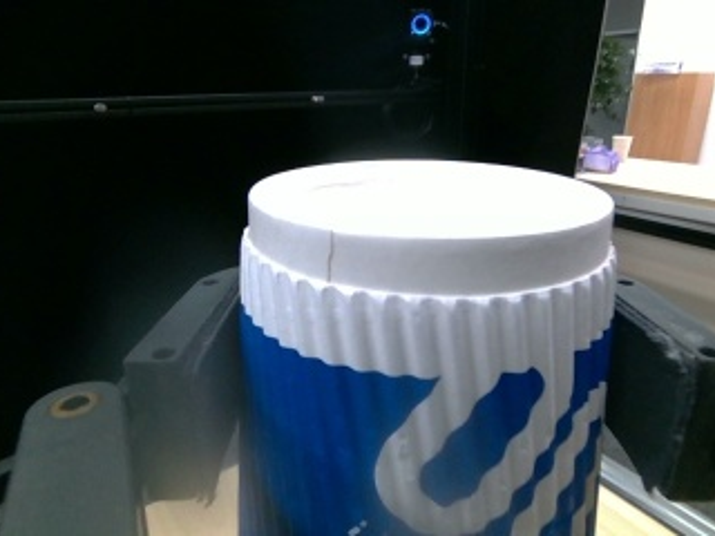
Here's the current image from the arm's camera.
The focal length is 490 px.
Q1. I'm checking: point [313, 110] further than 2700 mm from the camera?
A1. No

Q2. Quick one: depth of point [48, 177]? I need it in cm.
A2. 100.6 cm or so.

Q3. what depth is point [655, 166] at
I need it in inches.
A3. The camera is 67.7 in from point [655, 166].

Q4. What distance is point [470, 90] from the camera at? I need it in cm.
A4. Roughly 143.4 cm from the viewpoint.

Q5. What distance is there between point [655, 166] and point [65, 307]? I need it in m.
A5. Around 1.895 m.

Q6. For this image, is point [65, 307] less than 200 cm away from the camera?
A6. Yes

